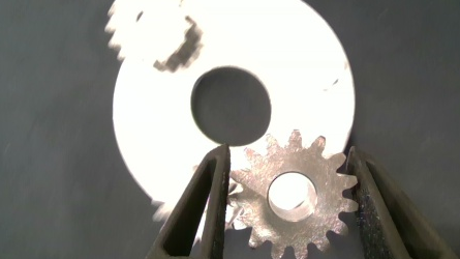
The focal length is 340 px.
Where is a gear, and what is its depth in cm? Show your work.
Position in the image: (296, 225)
Edge pixels: (290, 135), (295, 257)
Span in the image = √((295 − 290)² + (257 − 135)²) = 122 px
Real span ≈ 4.0 cm
Distance = focal length × real span / span in the image = 340 × 4.0 / 122 = 11.1 cm
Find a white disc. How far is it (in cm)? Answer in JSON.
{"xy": [268, 37], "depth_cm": 19.4}
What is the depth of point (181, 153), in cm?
19.8
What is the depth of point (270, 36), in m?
0.19
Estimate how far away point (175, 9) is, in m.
0.17
